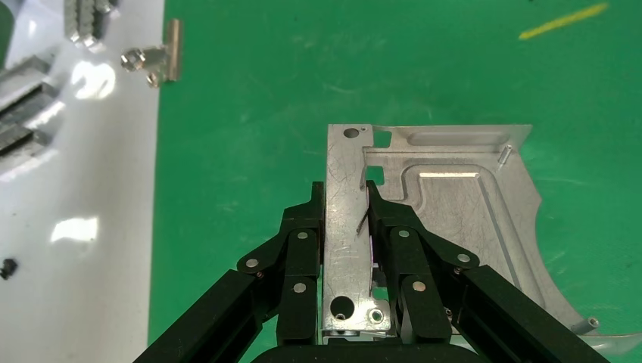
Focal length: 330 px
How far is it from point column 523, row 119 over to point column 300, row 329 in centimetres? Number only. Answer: 19.1
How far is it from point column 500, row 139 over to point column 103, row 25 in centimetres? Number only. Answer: 68.4
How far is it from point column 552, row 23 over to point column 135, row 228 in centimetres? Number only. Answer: 47.2
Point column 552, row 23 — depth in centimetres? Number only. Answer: 21.5
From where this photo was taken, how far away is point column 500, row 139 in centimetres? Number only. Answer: 18.9
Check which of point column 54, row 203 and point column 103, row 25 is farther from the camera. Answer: point column 103, row 25
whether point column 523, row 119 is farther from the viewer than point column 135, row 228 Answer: Nope
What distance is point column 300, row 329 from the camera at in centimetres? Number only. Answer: 8.3
